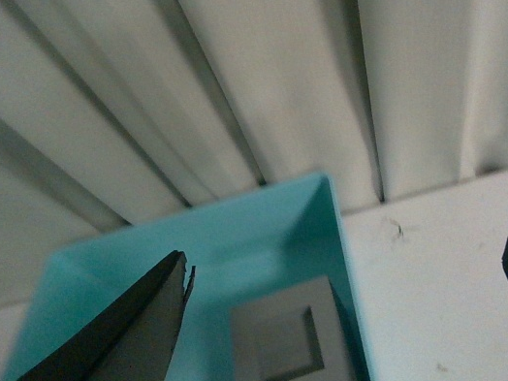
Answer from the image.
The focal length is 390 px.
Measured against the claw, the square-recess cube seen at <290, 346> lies left.
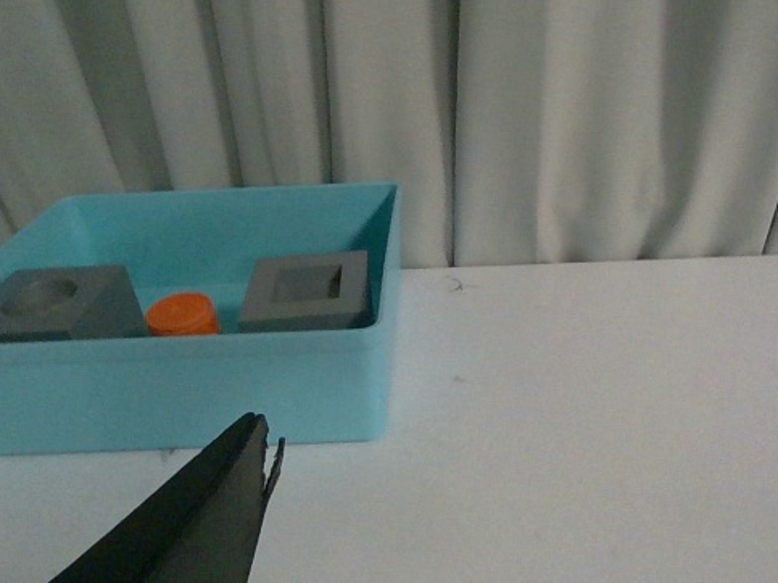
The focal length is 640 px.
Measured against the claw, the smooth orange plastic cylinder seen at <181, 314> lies left.
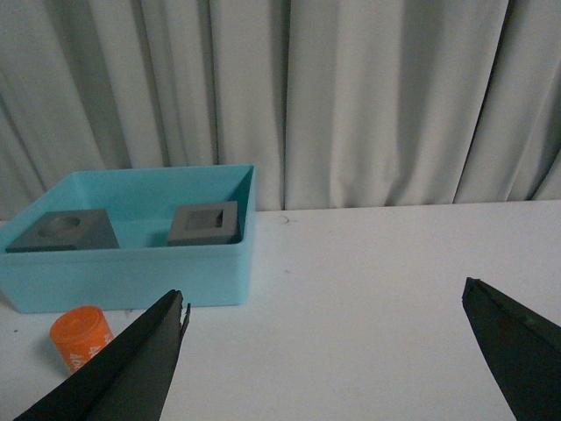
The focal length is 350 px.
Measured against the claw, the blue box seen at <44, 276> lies left.
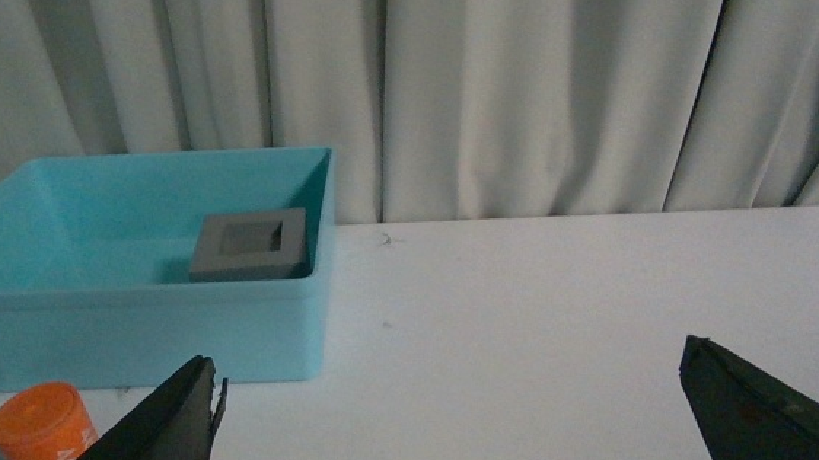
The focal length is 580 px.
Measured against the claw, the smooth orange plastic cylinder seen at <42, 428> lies left.
